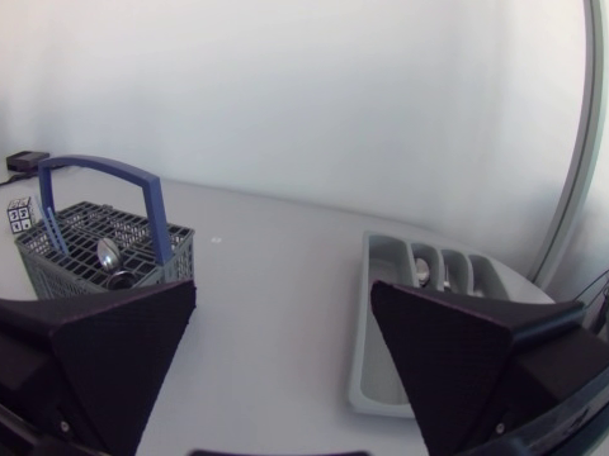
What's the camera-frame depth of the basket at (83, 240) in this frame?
roughly 27.5 centimetres
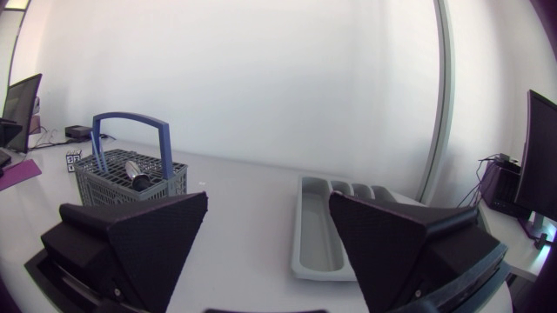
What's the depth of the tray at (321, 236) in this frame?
roughly 37.2 centimetres
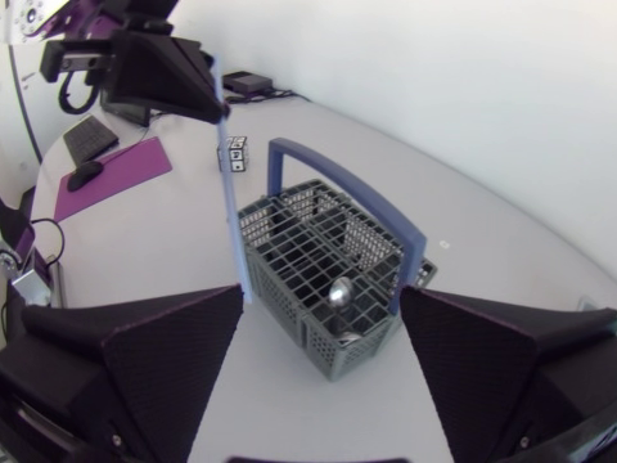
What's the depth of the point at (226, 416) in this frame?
roughly 28.8 centimetres
